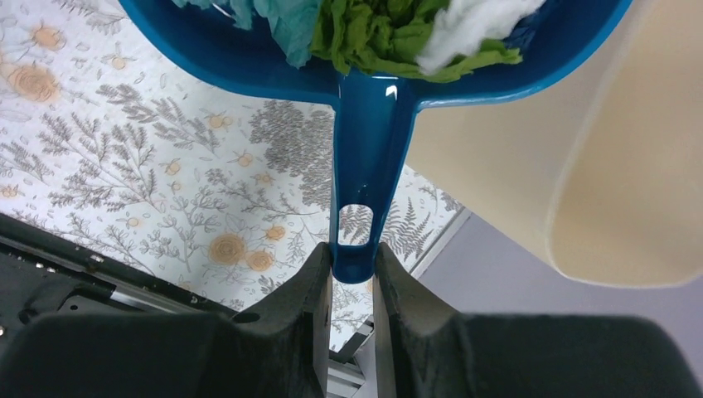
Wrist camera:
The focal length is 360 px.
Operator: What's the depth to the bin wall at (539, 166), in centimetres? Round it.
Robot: It's 17 cm away.
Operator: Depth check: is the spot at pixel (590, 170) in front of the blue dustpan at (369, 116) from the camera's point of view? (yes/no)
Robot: no
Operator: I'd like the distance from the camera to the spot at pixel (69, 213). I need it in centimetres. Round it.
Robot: It's about 33 cm away.
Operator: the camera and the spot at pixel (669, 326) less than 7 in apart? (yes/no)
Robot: no
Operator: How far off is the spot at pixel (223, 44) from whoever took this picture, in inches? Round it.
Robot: It's roughly 3 in from the lens.
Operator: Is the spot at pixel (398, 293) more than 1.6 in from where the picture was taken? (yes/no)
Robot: yes
